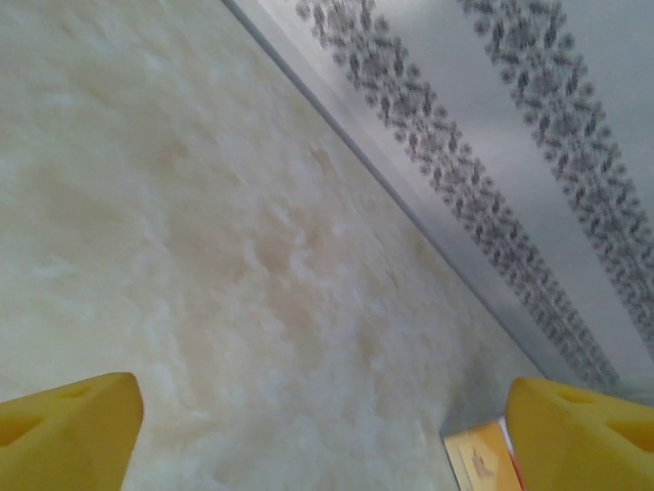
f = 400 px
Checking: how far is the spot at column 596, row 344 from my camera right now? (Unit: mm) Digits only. 724
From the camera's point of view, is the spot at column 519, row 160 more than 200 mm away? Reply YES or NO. YES
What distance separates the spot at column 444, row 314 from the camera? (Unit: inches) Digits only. 20.8
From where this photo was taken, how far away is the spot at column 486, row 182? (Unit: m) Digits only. 0.518
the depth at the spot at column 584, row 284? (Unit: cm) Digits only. 62.0
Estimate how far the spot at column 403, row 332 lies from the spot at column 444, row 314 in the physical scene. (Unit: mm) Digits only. 113
